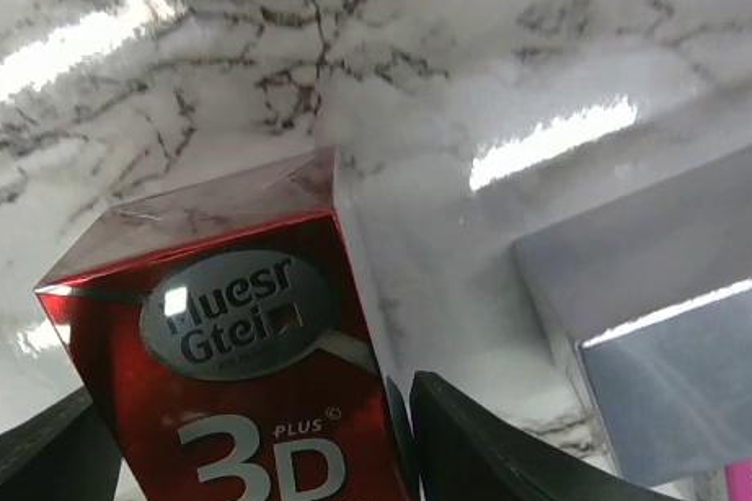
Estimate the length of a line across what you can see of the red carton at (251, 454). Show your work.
True size ≈ 5.0 cm
Opposite edges: (138, 482), (390, 420)
Size in pixels = √((390 - 138)² + (482 - 420)²) = 260 px
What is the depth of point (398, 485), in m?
0.122
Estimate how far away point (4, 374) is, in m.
0.172
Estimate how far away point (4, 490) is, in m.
0.084
